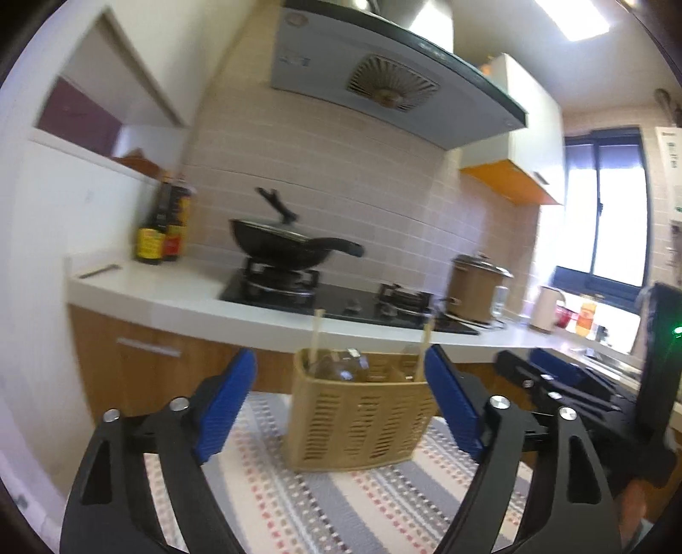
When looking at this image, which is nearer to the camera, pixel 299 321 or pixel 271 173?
pixel 299 321

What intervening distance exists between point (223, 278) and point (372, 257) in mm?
635

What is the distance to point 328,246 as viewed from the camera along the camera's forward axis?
53.9 cm

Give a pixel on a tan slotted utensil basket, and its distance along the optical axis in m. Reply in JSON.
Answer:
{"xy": [362, 414], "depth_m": 0.254}

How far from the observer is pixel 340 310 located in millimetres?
626

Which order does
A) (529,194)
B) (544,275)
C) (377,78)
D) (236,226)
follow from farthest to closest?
(544,275)
(529,194)
(377,78)
(236,226)

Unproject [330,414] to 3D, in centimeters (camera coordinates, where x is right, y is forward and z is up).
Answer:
(-1.0, 24.7, -13.5)

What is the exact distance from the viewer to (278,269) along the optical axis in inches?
27.72

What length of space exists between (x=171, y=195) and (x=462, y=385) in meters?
0.878

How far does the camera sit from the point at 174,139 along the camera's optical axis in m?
0.759

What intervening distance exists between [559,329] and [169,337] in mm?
1711

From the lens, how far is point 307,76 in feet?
2.495

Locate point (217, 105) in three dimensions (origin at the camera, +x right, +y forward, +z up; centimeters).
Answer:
(-49.9, 79.7, 71.9)

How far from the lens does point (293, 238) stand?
599 mm

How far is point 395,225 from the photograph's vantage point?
43.82 inches

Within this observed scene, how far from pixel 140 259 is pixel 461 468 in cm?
88.7

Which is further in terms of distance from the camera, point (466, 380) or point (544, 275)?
point (544, 275)

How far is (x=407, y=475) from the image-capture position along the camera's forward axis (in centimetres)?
27.3
